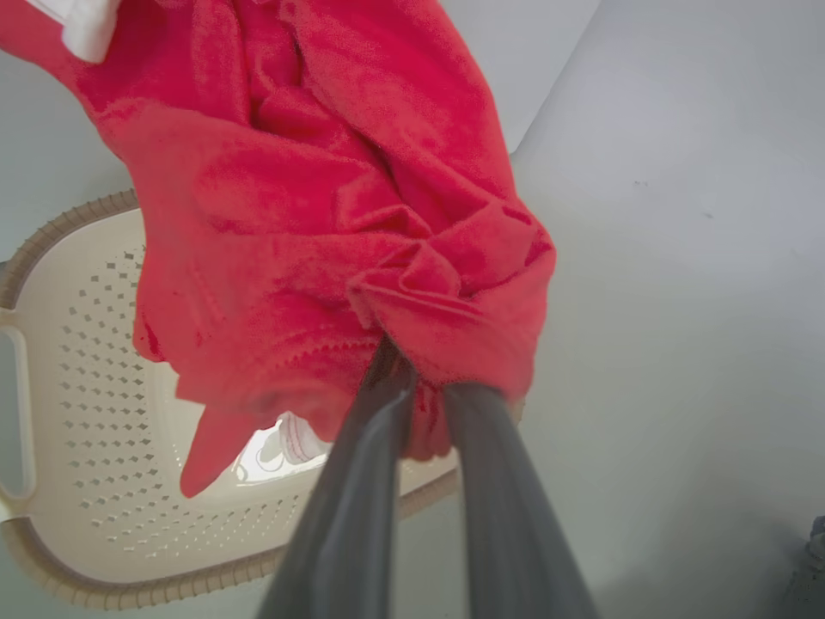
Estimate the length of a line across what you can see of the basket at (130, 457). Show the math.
Real size ~ 20.1 cm
Endpoints: (4, 274), (219, 587)
Apparent size = sqrt((219 - 4)**2 + (587 - 274)**2) = 380 px
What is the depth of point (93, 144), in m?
0.29
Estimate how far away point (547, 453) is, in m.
0.41
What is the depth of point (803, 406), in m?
0.46
